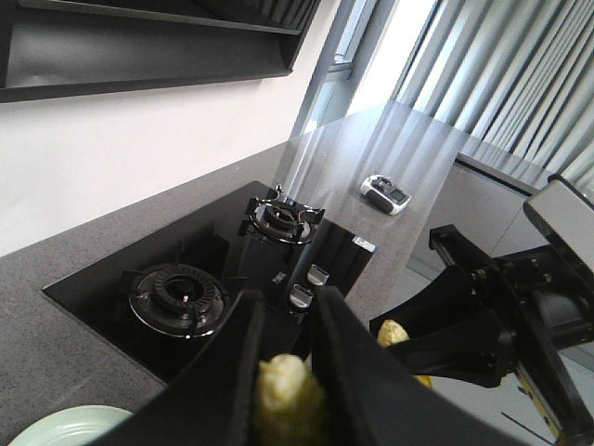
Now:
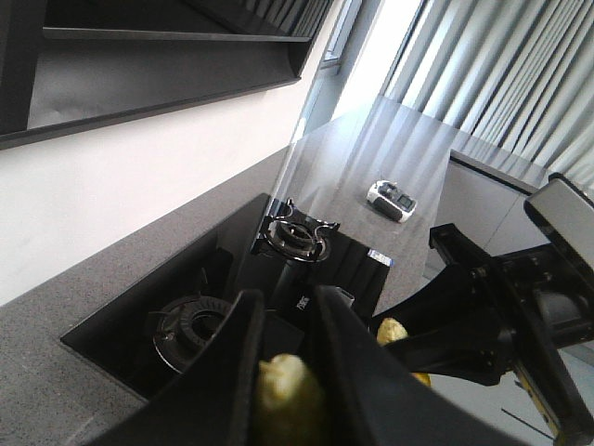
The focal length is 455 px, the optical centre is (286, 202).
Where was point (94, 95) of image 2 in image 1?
[73, 63]
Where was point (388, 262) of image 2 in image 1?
[372, 249]
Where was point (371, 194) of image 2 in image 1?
[364, 187]
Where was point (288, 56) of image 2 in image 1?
[279, 48]
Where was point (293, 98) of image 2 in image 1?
[291, 92]
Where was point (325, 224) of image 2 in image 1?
[309, 209]
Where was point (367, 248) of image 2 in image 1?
[351, 234]
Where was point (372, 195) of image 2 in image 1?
[365, 188]
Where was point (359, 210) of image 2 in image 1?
[353, 203]
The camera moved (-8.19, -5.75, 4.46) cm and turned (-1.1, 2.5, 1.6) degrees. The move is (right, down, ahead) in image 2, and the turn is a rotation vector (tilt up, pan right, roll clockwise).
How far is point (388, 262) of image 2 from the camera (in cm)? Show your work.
Same point in image 1: (372, 249)
Lens distortion: small
Corrected for the turn = (372, 249) rotated by (1.1, -2.5, -1.6) degrees = (353, 238)
Parallax in x = 353 - 388 = -35 px
Pixels from centre = 353 - 286 = 67 px
Depth = (focal length * move right - pixels from centre * move ahead) / parallax = (455 * (-8.19) - 67 * 4.46) / (-35) = (-3726.45 - 298.82) / (-35) = -4025.27 / (-35) = 115.0 cm
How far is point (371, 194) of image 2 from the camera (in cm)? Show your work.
Same point in image 1: (364, 187)
Lens distortion: small
Corrected for the turn = (364, 187) rotated by (1.1, -2.5, -1.6) degrees = (343, 176)
Parallax in x = 343 - 371 = -28 px
Pixels from centre = 343 - 286 = 57 px
Depth = (focal length * move right - pixels from centre * move ahead) / parallax = (455 * (-8.19) - 57 * 4.46) / (-28) = (-3726.45 - 254.22) / (-28) = -3980.67 / (-28) = 142.2 cm
